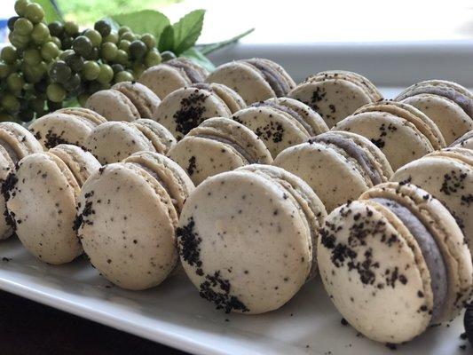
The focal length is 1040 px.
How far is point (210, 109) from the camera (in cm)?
43.8
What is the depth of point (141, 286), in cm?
35.2
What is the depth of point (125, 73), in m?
0.52
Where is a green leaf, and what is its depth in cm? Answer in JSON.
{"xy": [144, 21], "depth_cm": 60.4}
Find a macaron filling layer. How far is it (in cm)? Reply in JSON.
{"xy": [425, 249], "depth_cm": 30.6}
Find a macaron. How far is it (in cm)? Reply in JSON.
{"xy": [249, 237], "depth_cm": 32.6}
